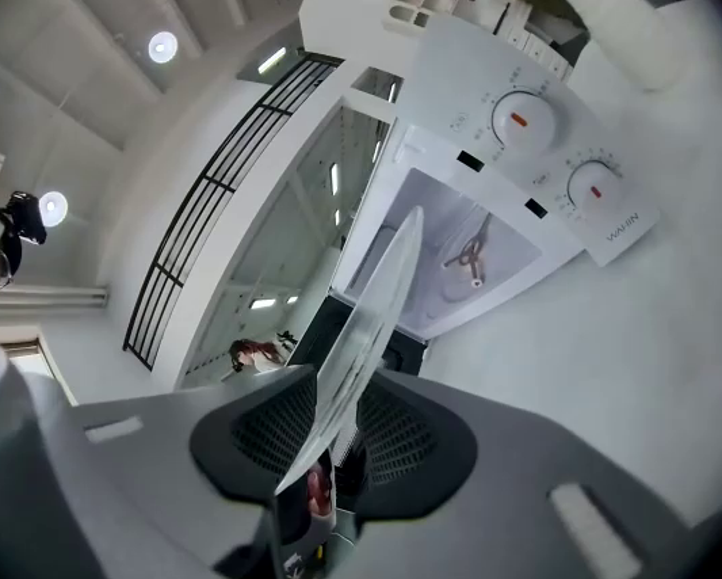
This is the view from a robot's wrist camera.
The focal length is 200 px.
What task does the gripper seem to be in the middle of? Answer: It seems to be moving a clear, blade-shaped object near a small white appliance, perhaps to open or close its door.
please estimate depth for the point at [480, 378]
Measure in centimeters. No need to be exact. Return JSON. Answer: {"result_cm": 26}
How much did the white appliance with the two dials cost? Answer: The photo can't tell us what the appliance cost.
Quick one: the point at [335, 286] or the point at [163, 338], which is farther out from the camera? Return JSON. Answer: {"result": "point at [163, 338]"}
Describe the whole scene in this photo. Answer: A dark gripper is in the foreground, with a long, translucent, blade-shaped object visible between its jaws. Beyond it is a white appliance with two round dials and a pinkish-brown item visible inside, next to a pale surface. The surrounding room is bright, with a black railing, glass panels and ceiling lights.
